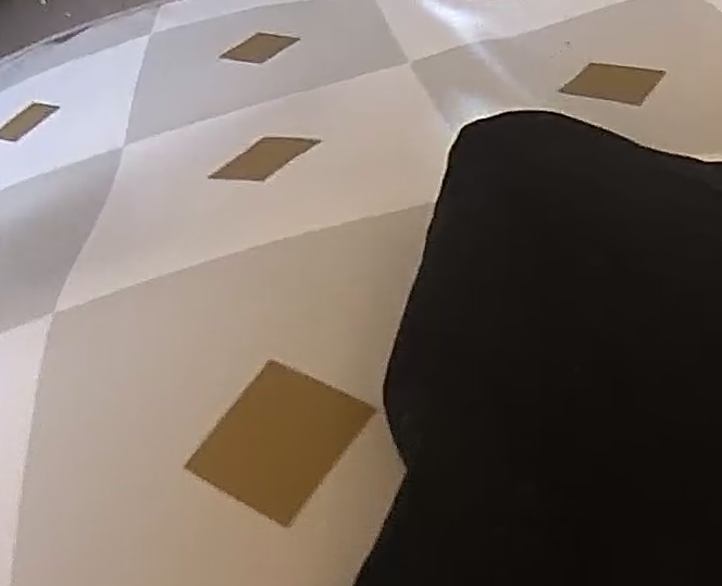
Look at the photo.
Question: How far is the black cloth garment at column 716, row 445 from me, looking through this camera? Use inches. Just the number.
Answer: 5.9

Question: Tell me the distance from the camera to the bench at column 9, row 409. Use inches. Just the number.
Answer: 10.2

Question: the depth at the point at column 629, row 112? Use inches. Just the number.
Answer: 13.4

